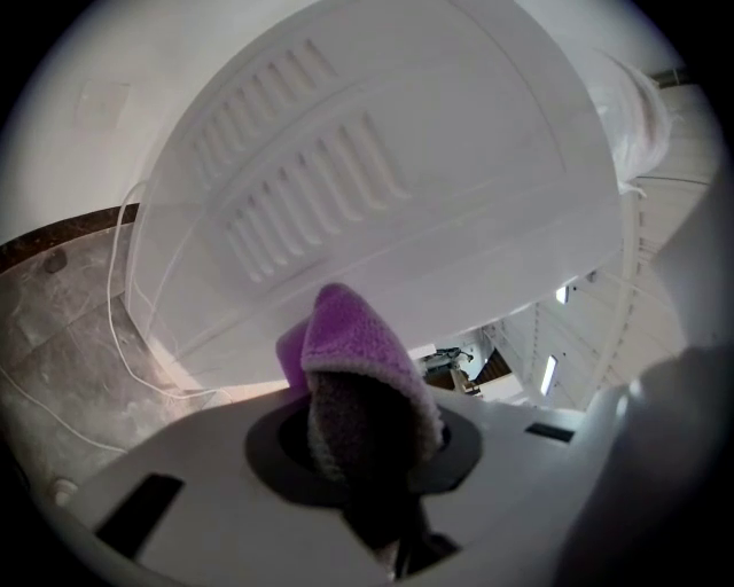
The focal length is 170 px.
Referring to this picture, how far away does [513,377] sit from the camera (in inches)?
151.47

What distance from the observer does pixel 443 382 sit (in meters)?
1.881

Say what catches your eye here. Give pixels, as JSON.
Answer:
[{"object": "cloth", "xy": [351, 343]}, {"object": "vented side panel", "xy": [377, 172]}]
